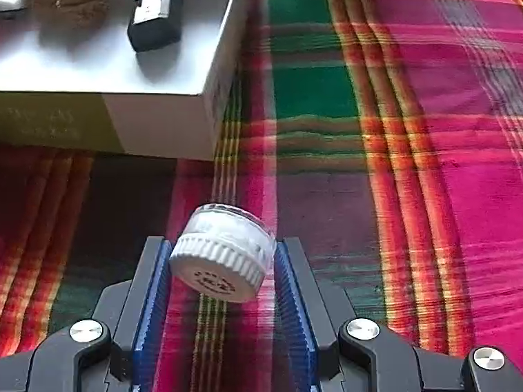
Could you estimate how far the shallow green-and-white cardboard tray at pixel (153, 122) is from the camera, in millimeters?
156 mm
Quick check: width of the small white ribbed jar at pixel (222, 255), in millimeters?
25 mm
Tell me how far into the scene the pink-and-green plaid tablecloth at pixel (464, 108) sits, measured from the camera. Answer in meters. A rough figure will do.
0.17 m
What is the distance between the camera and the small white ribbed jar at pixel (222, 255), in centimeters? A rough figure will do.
10 cm
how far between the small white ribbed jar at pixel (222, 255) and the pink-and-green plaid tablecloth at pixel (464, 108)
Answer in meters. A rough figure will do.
0.14 m
